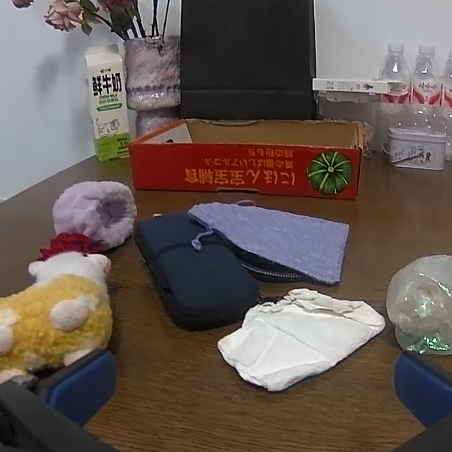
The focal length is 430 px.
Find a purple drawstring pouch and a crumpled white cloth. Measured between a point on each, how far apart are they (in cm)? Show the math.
Purple drawstring pouch: pixel (279, 237), depth ≈ 39.5 cm
Crumpled white cloth: pixel (302, 338), depth ≈ 28.0 cm
Difference in the image plane ≈ 7.1 cm
Depth difference = 39.5 − 28.0 = 11.5 cm
Total distance = √(difference in the image plane² + depth difference²) = √(7.1² + 11.5²) = 13.5 cm
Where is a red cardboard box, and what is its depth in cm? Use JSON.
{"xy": [247, 171], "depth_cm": 57.0}
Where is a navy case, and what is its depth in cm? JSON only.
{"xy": [192, 275], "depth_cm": 31.9}
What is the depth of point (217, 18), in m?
0.71
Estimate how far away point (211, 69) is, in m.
0.75
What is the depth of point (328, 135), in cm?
74.1
